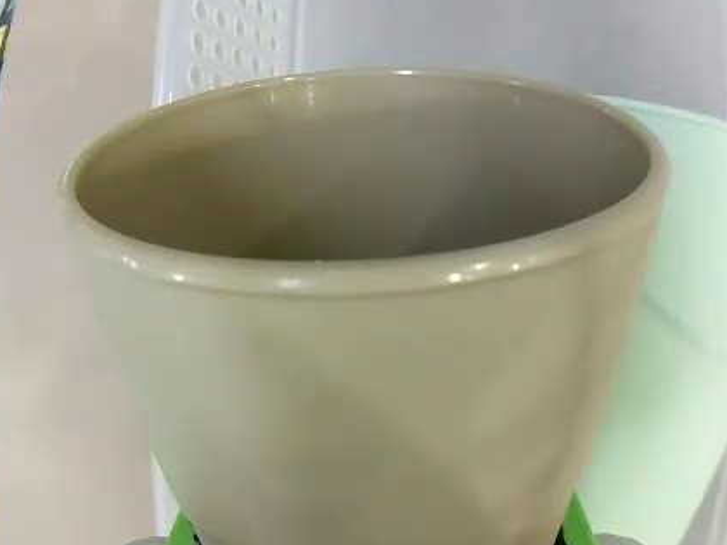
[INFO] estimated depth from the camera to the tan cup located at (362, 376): 6.5 cm
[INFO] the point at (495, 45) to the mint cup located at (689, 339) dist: 14.6 cm
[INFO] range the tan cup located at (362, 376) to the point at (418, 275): 1.3 cm
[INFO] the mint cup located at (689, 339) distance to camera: 13.2 cm
